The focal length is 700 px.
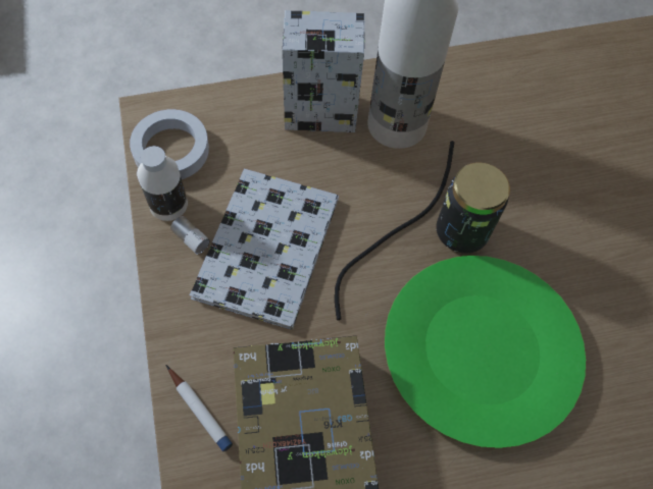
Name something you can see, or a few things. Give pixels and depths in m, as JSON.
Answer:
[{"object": "plate", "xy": [485, 351], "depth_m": 0.880}, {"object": "battery", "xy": [190, 234], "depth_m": 0.917}, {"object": "box", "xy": [322, 69], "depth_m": 0.911}, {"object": "book", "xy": [265, 249], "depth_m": 0.925}]

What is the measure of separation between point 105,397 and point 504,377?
92.5cm

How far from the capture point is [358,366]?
2.650 feet

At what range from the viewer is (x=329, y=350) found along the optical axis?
815 mm

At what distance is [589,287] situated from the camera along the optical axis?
93.0cm

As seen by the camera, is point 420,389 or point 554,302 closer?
point 420,389

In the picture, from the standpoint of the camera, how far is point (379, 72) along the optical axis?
916mm

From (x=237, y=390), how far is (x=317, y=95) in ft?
1.37

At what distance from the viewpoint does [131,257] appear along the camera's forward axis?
63.67 inches

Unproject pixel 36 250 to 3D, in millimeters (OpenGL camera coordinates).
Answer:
(-677, -13, -1617)

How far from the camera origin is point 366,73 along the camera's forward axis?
42.66 inches

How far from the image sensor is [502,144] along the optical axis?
1031 millimetres

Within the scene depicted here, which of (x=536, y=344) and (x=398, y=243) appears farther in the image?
(x=398, y=243)

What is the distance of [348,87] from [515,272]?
1.088ft

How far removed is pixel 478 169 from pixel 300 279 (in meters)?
0.26

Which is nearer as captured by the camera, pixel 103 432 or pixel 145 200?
pixel 145 200

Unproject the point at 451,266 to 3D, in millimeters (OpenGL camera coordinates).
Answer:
(164, -29, -922)

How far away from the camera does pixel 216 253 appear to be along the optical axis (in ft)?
3.02
